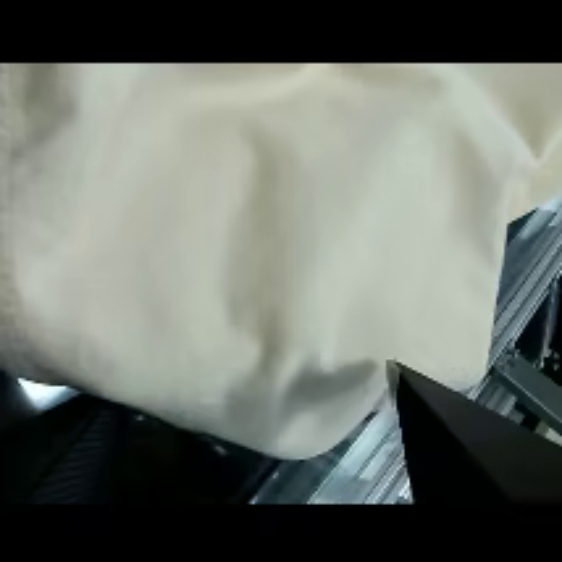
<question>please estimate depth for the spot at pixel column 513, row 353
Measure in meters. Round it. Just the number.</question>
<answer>0.59</answer>
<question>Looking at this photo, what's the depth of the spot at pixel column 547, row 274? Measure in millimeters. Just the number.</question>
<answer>630</answer>
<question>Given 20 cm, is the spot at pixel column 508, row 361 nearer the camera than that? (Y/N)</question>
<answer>N</answer>
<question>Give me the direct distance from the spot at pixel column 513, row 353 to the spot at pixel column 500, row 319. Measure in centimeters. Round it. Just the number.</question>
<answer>3</answer>
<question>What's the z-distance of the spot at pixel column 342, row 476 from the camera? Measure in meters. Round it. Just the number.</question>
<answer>0.42</answer>
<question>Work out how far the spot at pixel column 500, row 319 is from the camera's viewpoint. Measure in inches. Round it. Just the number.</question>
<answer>23</answer>
